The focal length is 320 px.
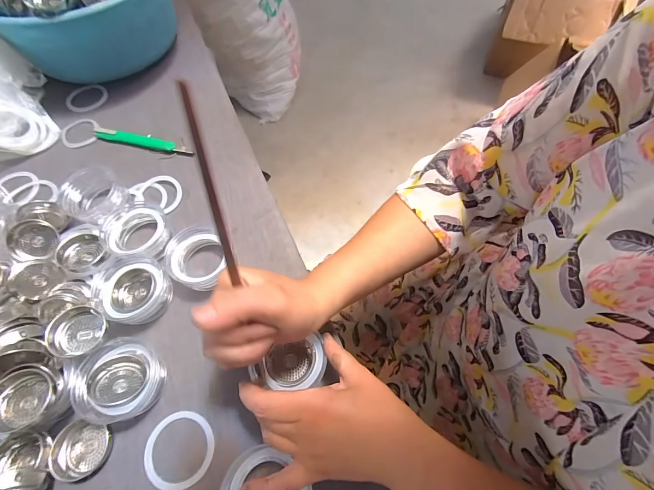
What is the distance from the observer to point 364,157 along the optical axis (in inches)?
51.46

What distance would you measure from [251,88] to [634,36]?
1432 mm

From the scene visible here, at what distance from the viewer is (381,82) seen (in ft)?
5.347

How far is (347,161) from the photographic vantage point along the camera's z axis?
4.278 ft

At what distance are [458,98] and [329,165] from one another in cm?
78.3

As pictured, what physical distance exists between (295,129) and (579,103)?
1321 mm

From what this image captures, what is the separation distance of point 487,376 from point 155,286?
1.105ft

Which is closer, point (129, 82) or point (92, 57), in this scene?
point (92, 57)

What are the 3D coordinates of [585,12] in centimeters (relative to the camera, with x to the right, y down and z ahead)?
(99.2, -89.4, 123.0)

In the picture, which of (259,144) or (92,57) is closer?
(92,57)

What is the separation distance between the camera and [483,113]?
1.532 meters

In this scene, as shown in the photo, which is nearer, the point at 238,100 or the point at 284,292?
the point at 284,292

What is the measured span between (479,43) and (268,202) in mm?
2061

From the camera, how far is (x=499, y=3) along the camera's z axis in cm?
172.2

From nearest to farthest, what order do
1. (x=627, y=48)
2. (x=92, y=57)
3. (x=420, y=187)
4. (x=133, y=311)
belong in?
(x=627, y=48), (x=420, y=187), (x=133, y=311), (x=92, y=57)

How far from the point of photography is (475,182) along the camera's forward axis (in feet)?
0.898

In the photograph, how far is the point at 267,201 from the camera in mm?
401

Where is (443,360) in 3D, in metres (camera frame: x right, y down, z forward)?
(0.143, 0.141, 0.393)

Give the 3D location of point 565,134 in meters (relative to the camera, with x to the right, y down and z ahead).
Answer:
(0.155, -0.072, 0.209)

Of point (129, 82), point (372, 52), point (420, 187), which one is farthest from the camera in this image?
point (372, 52)

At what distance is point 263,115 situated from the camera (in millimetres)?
1435

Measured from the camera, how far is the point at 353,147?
1.363m

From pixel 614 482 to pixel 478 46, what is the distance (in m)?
2.221
